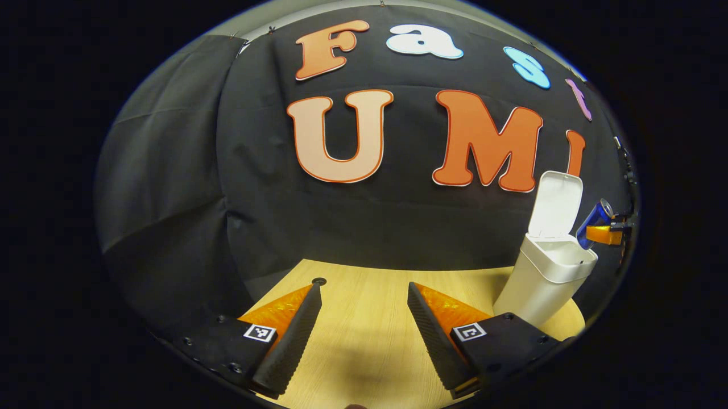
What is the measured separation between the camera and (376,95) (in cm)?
39.7

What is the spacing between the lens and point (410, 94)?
1.257 feet

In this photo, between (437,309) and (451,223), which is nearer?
(437,309)

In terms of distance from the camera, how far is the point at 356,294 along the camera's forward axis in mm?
489

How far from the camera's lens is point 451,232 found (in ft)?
1.616

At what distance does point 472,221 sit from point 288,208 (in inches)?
22.47

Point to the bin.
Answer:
[546,278]

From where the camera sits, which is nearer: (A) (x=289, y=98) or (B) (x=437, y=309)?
(B) (x=437, y=309)

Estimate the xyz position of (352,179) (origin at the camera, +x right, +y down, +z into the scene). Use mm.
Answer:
(-30, -87, 477)

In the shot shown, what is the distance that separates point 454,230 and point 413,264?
188mm

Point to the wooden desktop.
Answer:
(364,340)

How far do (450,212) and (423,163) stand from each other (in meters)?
0.174

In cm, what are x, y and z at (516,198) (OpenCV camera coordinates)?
(46.9, -3.2, 41.0)

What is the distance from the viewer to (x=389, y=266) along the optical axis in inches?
22.73

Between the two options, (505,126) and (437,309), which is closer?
(437,309)

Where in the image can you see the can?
(594, 223)

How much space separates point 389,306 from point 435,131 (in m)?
0.551

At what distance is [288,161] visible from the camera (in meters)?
0.498

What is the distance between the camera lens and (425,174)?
1.467 feet

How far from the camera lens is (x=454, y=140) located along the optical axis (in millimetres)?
401
